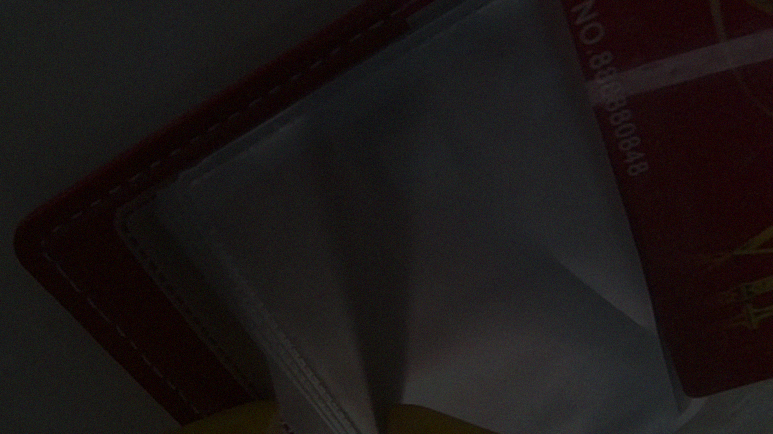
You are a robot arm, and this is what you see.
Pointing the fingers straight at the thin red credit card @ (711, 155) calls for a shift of 5 cm to the right and 4 cm up.
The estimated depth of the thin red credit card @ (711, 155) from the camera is 8 cm.
